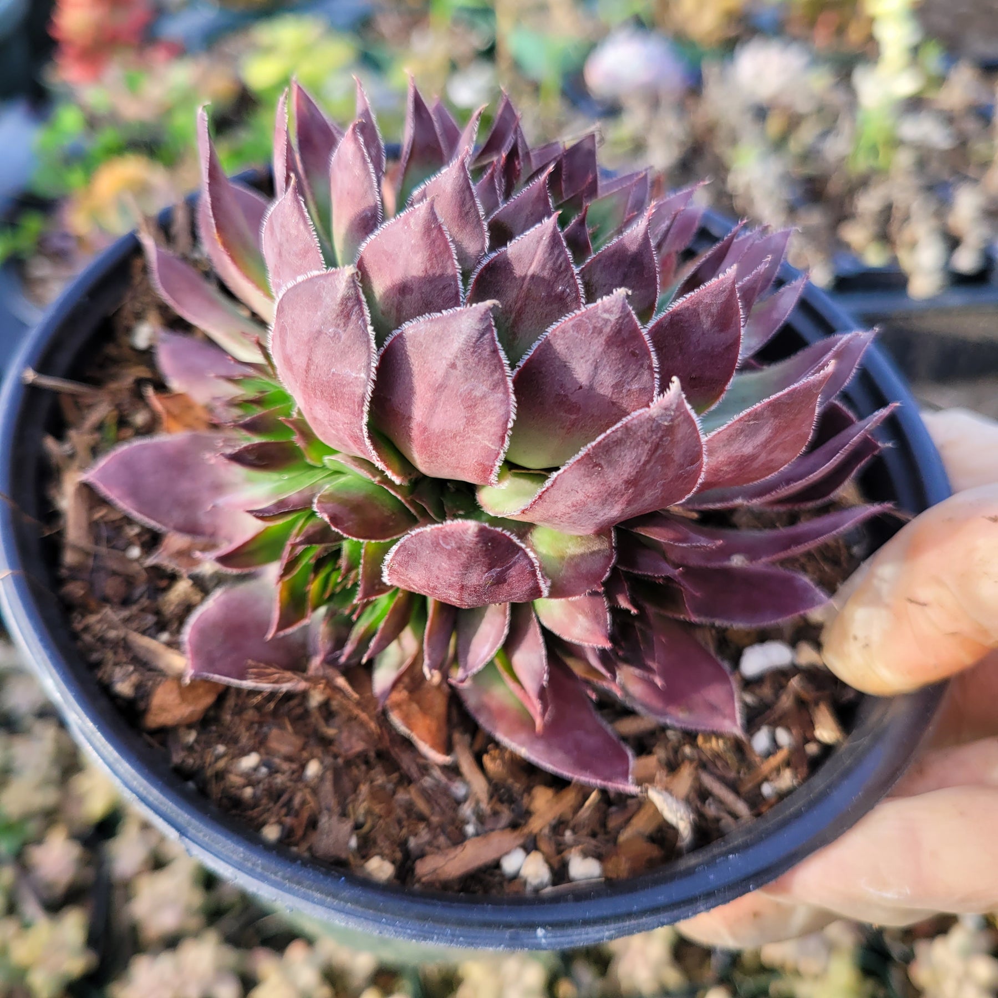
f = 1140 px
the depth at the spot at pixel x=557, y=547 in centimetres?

Approximately 16.3 cm.

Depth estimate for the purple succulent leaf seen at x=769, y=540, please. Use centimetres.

Approximately 18.4 cm.

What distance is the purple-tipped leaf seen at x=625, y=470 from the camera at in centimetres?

Approximately 14.5 cm.

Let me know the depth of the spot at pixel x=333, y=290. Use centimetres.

Approximately 14.5 cm.

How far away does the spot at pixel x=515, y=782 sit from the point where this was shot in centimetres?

Approximately 19.5 cm.

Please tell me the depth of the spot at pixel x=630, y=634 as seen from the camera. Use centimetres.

Approximately 18.1 cm.

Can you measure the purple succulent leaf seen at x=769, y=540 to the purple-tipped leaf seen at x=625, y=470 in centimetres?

Approximately 5.0 cm.

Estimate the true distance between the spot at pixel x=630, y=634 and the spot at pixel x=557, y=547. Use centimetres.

Approximately 2.7 cm.

